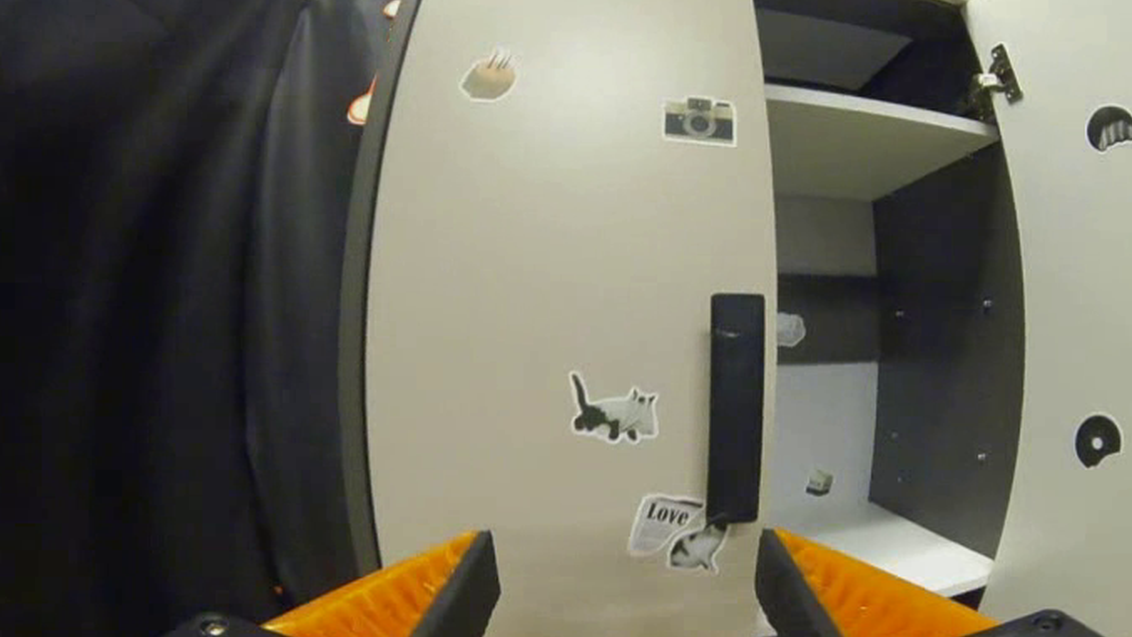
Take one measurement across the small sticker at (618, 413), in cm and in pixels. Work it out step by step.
Actual span ≈ 5.0 cm
Endpoints: (575, 402), (658, 423)
Span in the image = √((658 - 575)² + (423 - 402)²) = 86 px
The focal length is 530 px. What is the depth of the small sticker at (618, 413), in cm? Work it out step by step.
Depth = focal length · actual span / span in the image = 530 · 5.0 / 86 = 30.8 cm
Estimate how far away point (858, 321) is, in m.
0.64
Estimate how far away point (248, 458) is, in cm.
67.4
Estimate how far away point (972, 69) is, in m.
0.38
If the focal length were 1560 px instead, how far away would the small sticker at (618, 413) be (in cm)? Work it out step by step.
Depth = focal length · actual span / span in the image = 1560 · 5.0 / 86 = 90.7 cm
